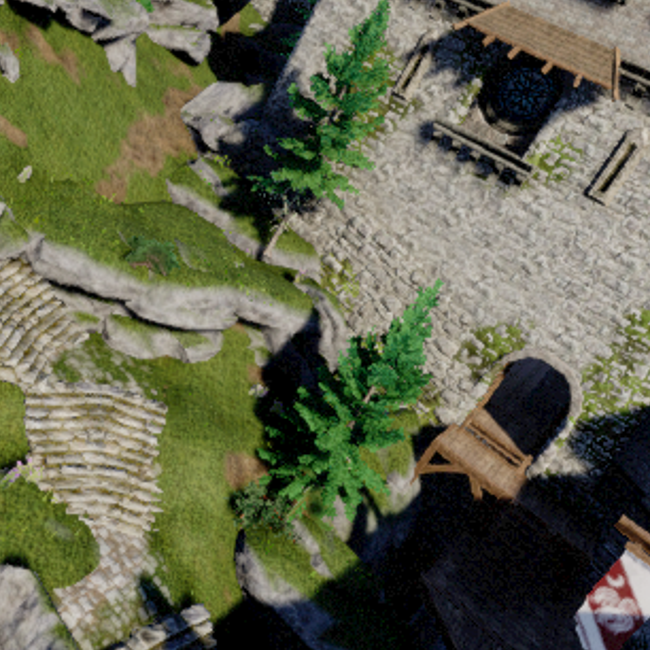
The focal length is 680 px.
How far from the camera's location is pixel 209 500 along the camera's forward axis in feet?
65.9

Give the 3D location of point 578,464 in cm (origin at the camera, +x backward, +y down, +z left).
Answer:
(-2685, 495, -904)

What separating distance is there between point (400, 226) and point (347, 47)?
7997 millimetres

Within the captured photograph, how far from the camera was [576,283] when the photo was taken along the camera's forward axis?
26.1m

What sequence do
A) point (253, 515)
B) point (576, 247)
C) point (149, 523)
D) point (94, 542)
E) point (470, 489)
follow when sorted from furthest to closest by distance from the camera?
point (470, 489) → point (576, 247) → point (253, 515) → point (149, 523) → point (94, 542)

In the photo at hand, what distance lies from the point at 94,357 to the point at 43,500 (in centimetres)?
508

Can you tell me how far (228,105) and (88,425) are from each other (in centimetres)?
1818

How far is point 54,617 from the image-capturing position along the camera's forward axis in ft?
46.5

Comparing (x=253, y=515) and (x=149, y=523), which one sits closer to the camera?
(x=149, y=523)

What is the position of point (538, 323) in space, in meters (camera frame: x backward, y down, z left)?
(-26.79, -0.16, -7.76)

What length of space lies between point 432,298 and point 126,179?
13312mm

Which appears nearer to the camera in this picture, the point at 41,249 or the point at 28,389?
the point at 28,389

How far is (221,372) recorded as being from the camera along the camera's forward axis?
23251mm

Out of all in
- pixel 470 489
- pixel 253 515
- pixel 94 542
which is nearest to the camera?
pixel 94 542

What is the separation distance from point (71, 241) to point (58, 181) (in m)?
3.82

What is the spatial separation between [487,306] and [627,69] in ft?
31.5

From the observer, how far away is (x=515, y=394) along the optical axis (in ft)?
117

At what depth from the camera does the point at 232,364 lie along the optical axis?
78.0 ft

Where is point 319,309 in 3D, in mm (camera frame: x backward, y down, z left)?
(-25594, -667, 339)

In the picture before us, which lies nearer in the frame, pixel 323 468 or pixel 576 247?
pixel 323 468

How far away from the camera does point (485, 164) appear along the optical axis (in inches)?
1056

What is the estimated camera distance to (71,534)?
17.1 m

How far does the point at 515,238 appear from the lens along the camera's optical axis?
26.7 meters
